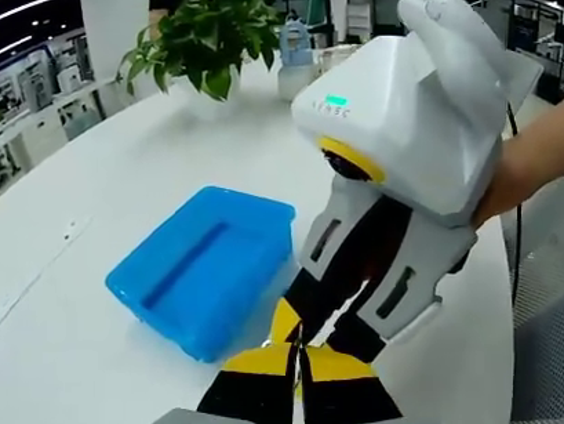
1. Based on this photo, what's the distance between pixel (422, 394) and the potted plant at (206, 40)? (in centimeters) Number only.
60.8
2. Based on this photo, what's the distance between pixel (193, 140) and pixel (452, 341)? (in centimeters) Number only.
58.5
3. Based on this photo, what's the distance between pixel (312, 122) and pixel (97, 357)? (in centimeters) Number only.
29.8
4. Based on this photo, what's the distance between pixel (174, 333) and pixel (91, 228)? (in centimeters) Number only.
30.9
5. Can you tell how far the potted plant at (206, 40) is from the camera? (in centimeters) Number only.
47.1
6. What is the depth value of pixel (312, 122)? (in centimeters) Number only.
9.7
